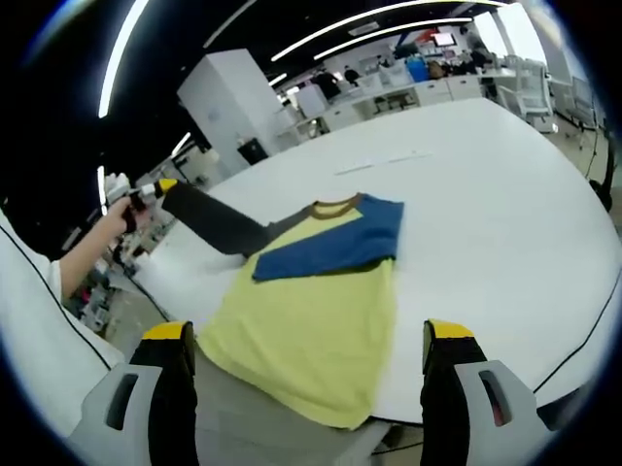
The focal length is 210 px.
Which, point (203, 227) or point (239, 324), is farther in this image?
point (203, 227)

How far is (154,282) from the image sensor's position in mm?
814

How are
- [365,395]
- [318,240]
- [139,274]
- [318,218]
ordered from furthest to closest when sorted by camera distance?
1. [139,274]
2. [318,218]
3. [318,240]
4. [365,395]

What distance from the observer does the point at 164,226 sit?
4699 millimetres

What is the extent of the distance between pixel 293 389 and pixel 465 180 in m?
0.474

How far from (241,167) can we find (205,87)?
1.538 metres

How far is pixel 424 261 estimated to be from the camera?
0.260 metres

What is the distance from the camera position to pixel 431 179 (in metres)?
0.381

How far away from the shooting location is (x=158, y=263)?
1011 mm

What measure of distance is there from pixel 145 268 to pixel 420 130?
1.821 m

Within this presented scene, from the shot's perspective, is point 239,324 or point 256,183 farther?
point 256,183

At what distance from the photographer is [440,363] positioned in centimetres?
6.1

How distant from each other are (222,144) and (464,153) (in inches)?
135.87

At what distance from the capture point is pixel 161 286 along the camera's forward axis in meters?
0.708

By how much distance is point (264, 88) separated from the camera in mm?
2808

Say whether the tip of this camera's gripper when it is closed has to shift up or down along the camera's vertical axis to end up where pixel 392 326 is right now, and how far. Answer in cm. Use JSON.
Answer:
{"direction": "down", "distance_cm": 5.8}

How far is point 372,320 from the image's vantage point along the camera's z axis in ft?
0.775

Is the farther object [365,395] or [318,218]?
[318,218]

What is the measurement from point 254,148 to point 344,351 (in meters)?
2.934

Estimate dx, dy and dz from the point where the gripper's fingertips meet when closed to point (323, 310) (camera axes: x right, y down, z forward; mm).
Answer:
(12, 58, 163)

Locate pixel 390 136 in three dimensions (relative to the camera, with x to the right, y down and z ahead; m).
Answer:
(0.310, -0.363, 0.666)

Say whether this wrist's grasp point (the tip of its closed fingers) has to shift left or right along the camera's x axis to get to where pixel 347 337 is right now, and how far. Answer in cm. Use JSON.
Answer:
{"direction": "right", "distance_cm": 4.0}

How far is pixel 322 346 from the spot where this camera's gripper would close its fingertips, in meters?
0.151

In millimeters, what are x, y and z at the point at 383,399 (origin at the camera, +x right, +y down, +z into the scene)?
(81, 177, 155)

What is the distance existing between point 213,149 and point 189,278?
326.5cm

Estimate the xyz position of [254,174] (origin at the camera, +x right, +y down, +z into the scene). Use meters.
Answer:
(-0.340, -0.380, 1.257)

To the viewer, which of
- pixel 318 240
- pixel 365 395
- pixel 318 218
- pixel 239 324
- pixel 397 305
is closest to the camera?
pixel 365 395
